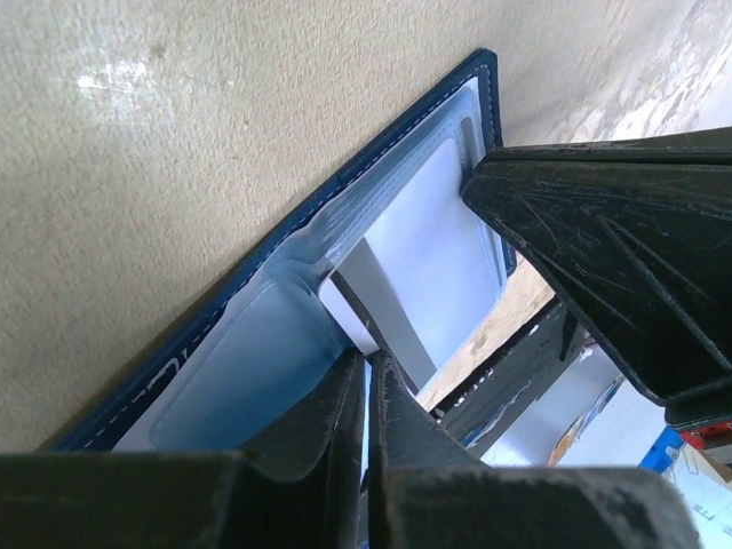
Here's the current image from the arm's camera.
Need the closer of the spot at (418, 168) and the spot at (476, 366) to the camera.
Weighing the spot at (418, 168) against the spot at (476, 366) for camera distance, the nearer is the spot at (418, 168).
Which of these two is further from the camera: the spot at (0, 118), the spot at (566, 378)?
Between the spot at (0, 118) and the spot at (566, 378), the object deeper in the scene is the spot at (566, 378).
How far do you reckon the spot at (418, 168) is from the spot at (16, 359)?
The actual distance between the spot at (418, 168) and the spot at (16, 359) is close to 9.5 cm.
